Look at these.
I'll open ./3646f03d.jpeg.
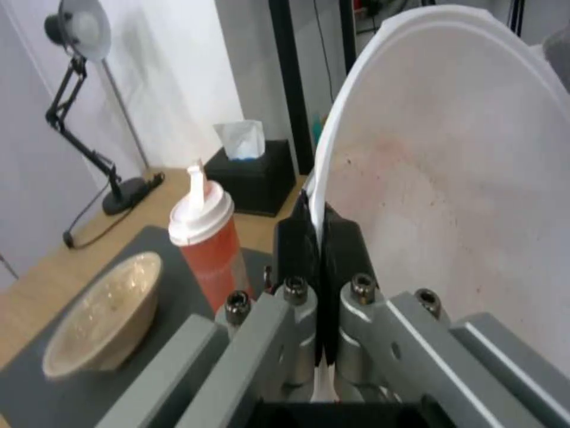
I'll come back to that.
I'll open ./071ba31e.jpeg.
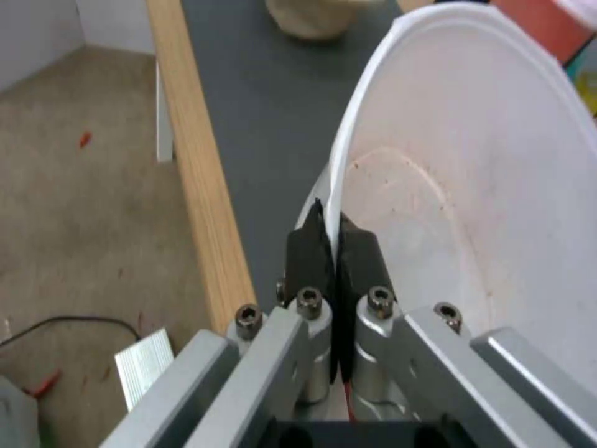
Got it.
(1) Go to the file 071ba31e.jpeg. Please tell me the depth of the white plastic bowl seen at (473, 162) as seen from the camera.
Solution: About 8.0 in.
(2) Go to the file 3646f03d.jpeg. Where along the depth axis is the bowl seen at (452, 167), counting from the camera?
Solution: About 7.9 in.
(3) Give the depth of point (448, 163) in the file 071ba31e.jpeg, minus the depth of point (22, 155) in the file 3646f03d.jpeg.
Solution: -35.9 in.
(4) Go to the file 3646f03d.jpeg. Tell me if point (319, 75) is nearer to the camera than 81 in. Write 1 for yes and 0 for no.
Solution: 1
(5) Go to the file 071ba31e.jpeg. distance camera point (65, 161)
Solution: About 39.7 in.
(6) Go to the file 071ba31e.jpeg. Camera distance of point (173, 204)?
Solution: About 41.3 in.
